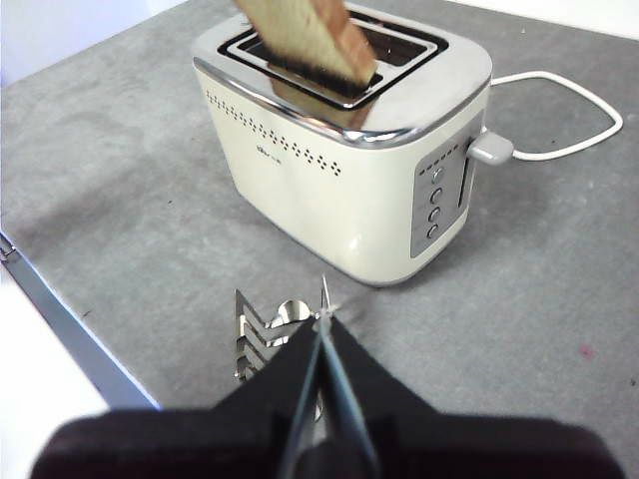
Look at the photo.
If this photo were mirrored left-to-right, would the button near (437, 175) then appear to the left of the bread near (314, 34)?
yes

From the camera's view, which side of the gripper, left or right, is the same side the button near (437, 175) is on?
right

